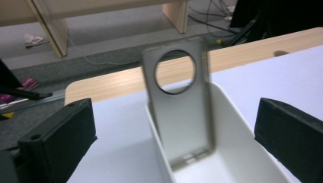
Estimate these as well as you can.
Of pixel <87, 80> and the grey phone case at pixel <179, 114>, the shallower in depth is the grey phone case at pixel <179, 114>.
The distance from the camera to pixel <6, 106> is 1126 millimetres.
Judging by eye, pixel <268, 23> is 1277 millimetres from the camera.
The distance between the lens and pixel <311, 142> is 63 millimetres.
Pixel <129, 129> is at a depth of 280 millimetres.
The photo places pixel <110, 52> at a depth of 1578 millimetres.
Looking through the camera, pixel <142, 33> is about 1797 millimetres away.
